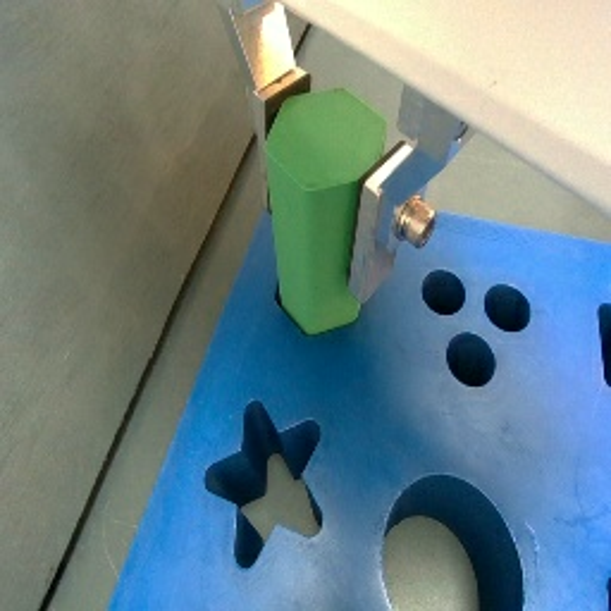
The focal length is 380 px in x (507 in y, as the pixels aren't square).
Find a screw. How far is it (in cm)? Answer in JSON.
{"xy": [414, 220], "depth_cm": 11.0}
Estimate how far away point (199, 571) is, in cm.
12.5
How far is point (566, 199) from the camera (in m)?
0.243
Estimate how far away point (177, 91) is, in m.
0.257
